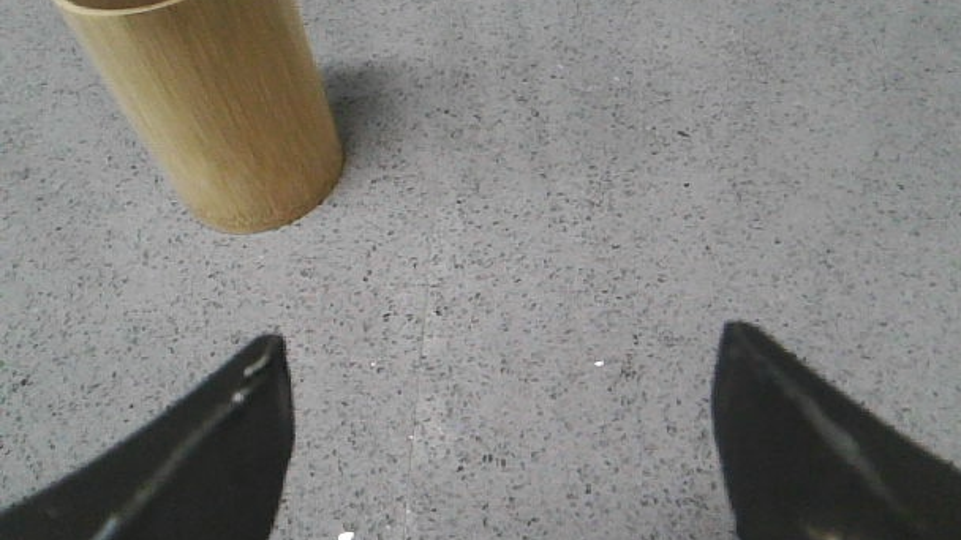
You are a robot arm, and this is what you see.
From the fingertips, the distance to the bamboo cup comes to 21.2cm.
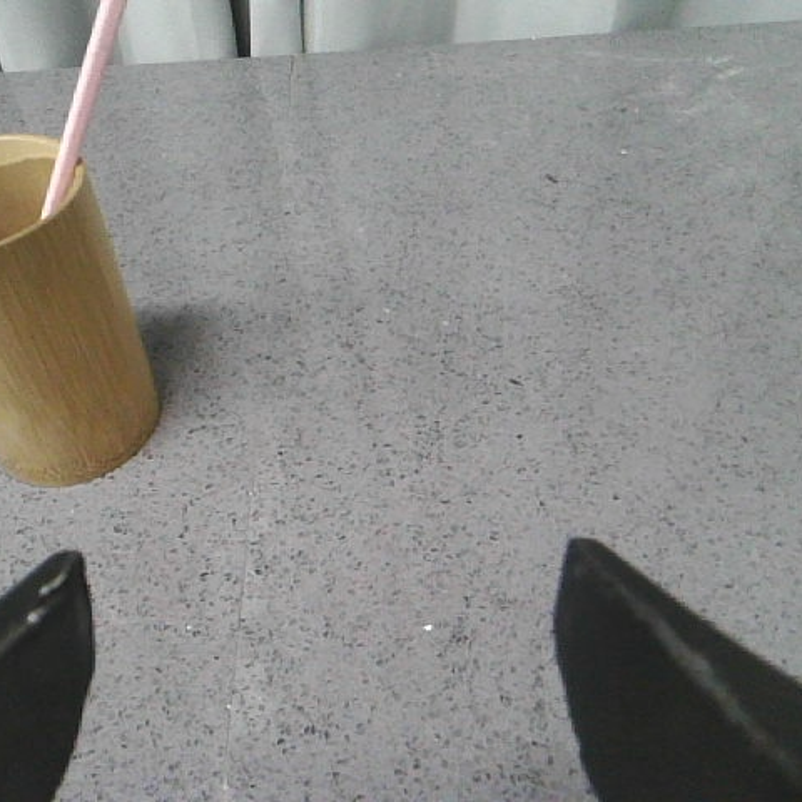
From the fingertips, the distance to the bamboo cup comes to 21.0cm.
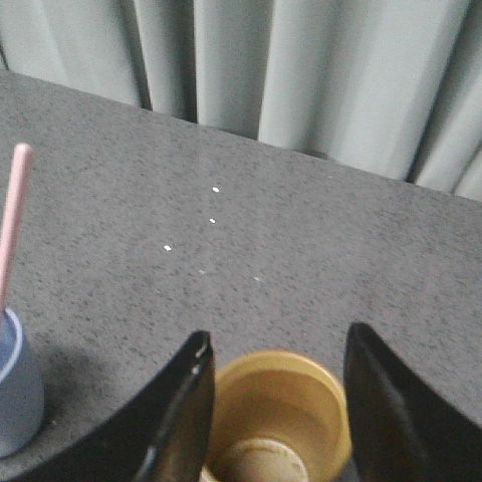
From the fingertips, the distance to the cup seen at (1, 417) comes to 25.3cm.
